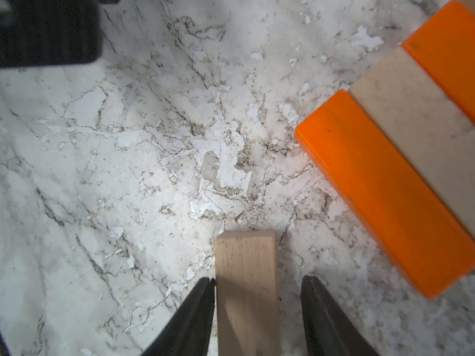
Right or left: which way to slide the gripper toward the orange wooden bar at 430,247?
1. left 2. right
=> 2
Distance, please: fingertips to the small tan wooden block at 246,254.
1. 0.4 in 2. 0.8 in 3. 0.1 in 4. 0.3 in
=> 2
